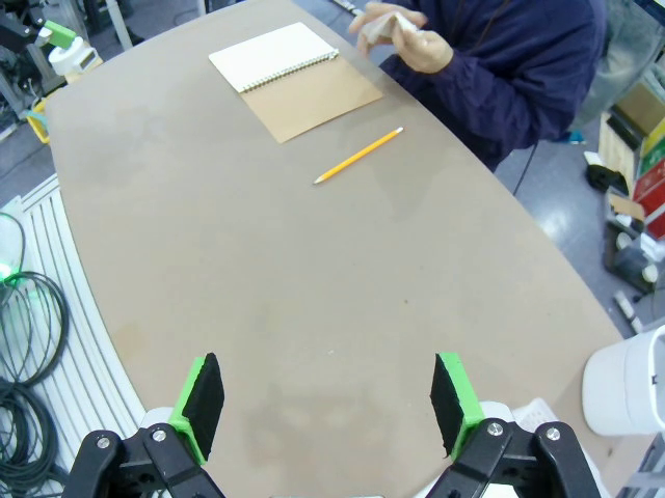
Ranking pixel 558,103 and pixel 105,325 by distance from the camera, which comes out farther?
pixel 558,103
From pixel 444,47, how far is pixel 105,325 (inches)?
24.1 in
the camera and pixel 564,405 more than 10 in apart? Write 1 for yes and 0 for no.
1
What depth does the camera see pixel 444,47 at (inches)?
18.8 in
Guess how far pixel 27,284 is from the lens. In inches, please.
22.6 in
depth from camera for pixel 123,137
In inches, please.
21.7 in
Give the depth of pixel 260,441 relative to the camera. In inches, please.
15.4 in
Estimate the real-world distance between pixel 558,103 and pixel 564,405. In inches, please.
18.1 in
